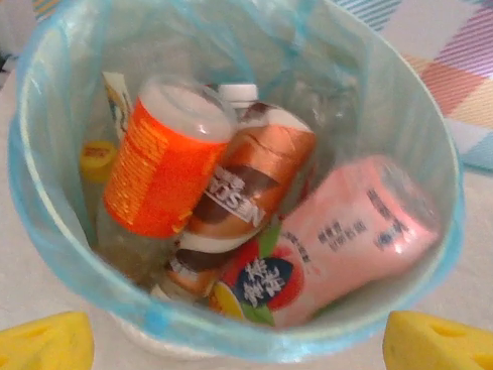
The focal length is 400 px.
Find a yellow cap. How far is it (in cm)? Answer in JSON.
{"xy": [98, 153], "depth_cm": 28.6}
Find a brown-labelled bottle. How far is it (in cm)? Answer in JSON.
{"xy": [246, 176], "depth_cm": 25.4}
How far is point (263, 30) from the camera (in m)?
0.336
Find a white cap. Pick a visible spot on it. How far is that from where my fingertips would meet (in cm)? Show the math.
Where the fingertips would meet: pixel (238, 332), depth ~ 9.3 cm
White cap: pixel (239, 93), depth ~ 33.0 cm
Forward = object depth - fingertip depth = 33.0 - 9.3 = 23.7 cm
Right of the fingertips ~ 0.3 cm
Down from the fingertips ~ -11.0 cm
Straight-line distance = sqrt(forward**2 + right**2 + down**2) = sqrt(23.7**2 + 0.3**2 + (-11.0)**2) = 26.1 cm
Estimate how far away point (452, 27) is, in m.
0.480
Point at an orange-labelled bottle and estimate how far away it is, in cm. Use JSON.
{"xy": [160, 161], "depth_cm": 21.5}
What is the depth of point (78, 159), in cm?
27.1
